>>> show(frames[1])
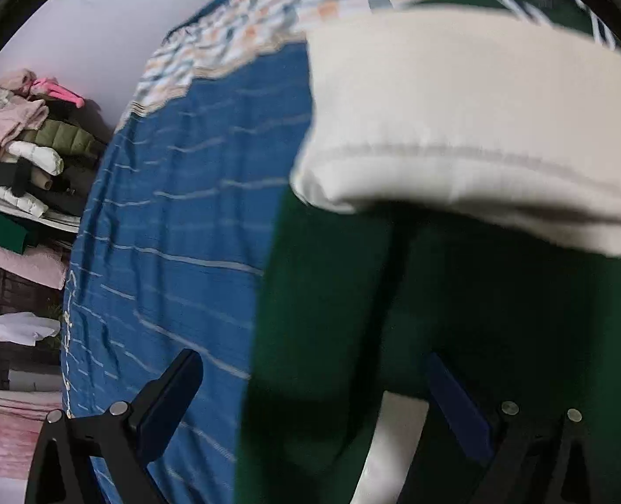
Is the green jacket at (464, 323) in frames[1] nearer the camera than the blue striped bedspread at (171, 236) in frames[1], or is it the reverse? The green jacket.
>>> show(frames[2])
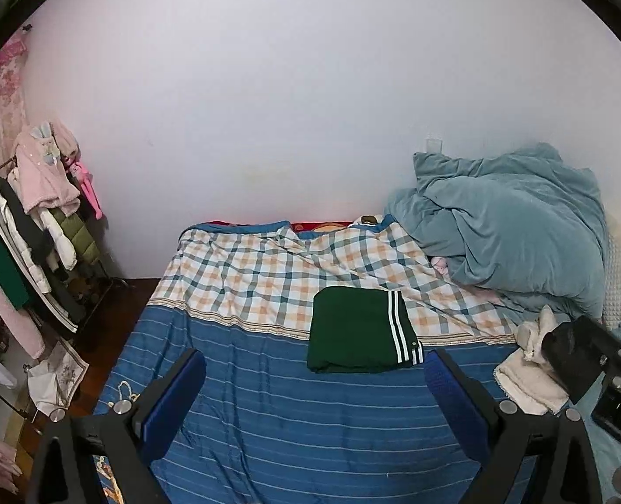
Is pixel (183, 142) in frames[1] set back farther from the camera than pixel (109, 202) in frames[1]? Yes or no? No.
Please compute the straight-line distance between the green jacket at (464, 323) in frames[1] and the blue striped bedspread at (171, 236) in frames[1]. 23.7 cm.
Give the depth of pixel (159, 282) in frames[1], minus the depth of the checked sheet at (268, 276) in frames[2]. -81.8 cm.
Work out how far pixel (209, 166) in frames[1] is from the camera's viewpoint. 22.6 cm.
